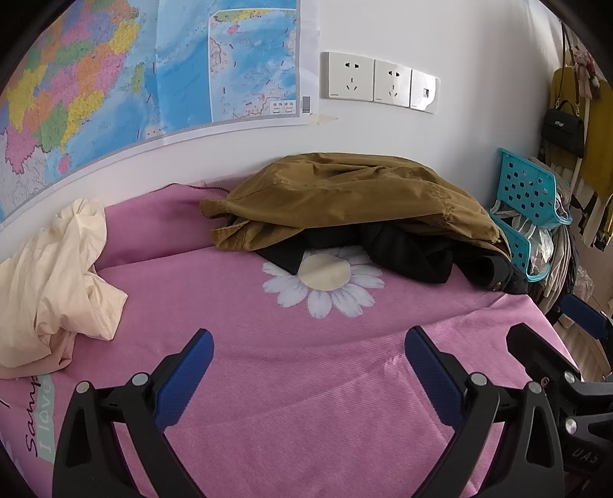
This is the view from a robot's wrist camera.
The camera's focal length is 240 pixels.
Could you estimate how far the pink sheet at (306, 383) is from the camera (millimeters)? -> 180mm
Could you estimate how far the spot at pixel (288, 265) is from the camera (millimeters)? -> 285mm
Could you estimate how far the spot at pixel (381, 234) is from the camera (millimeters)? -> 273mm
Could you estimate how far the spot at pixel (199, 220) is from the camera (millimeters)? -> 343mm
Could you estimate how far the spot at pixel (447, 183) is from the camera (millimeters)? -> 280mm
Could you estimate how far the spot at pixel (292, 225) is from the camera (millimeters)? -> 273mm
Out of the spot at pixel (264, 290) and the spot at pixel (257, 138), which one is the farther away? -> The spot at pixel (257, 138)
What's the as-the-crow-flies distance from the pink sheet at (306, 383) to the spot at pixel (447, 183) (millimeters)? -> 310mm
